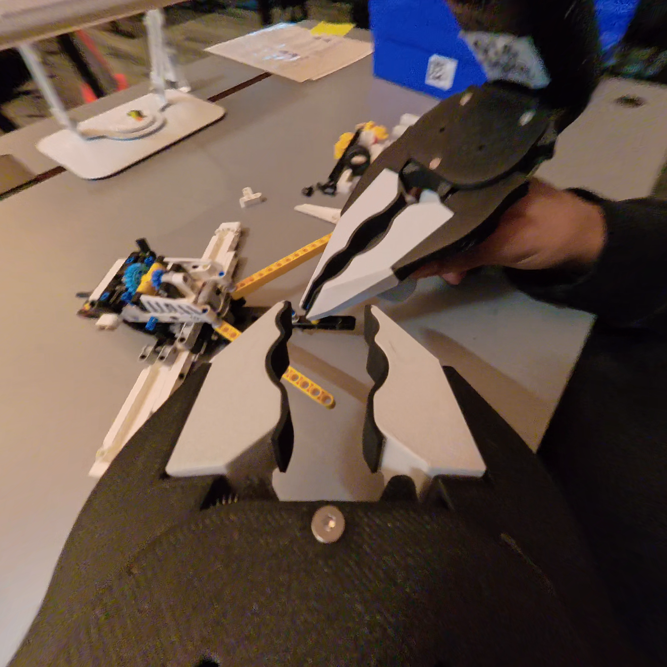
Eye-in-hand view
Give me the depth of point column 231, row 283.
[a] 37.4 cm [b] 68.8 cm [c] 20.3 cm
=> c
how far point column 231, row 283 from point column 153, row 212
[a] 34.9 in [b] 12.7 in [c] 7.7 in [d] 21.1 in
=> c
